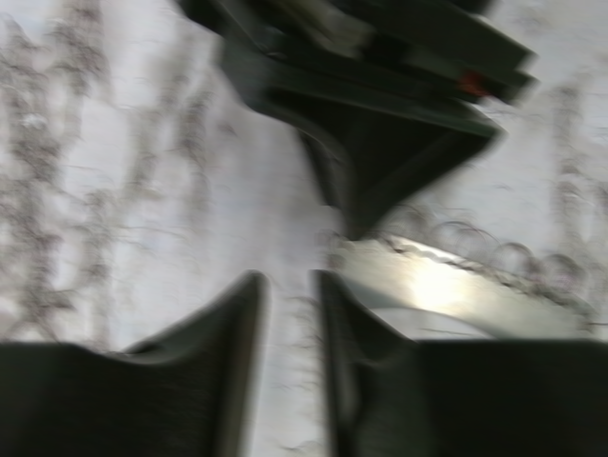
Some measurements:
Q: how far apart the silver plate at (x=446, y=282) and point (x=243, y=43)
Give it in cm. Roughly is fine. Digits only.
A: 17
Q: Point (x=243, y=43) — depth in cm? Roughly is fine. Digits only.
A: 8
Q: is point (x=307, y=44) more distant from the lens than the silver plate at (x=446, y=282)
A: no
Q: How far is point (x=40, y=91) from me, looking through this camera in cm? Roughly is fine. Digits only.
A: 21
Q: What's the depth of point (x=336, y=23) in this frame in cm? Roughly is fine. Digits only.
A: 7
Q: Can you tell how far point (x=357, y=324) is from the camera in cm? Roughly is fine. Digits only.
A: 9
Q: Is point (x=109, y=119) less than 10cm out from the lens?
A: no
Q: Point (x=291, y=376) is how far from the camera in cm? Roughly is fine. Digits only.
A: 22
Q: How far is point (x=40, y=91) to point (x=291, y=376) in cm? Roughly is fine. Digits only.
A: 22
